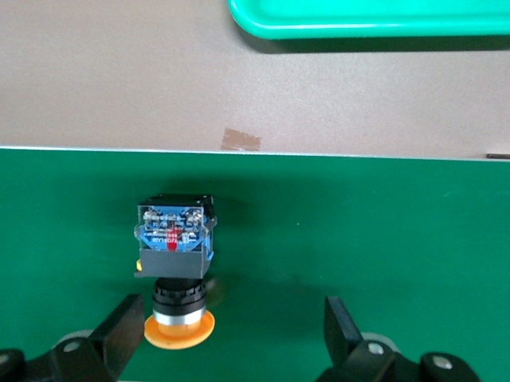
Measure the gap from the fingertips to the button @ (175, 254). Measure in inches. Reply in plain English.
The separation between the fingertips and the button @ (175, 254) measures 1.7 in.
